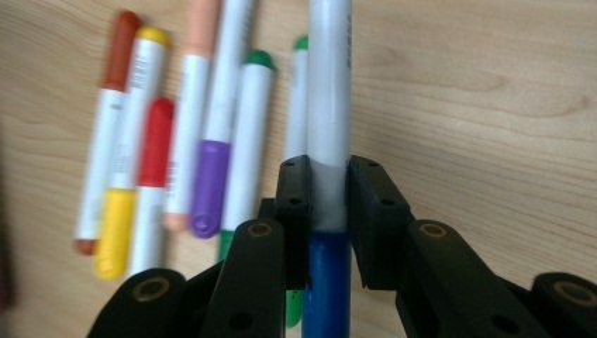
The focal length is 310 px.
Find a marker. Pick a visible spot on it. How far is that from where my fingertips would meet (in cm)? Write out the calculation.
Where the fingertips would meet: pixel (322, 186), depth ≈ 11.2 cm
Marker: pixel (127, 24), depth ≈ 16.8 cm
Forward = object depth - fingertip depth = 16.8 - 11.2 = 5.6 cm
Right of the fingertips ≈ -10.3 cm
Down from the fingertips ≈ -8.6 cm
Straight-line distance = sqrt(forward^2 + right^2 + down^2) = sqrt(5.6^2 + (-10.3)^2 + (-8.6)^2) = 14.5 cm
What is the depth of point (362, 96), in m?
0.15
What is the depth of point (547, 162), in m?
0.13
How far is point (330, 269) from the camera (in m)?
0.09
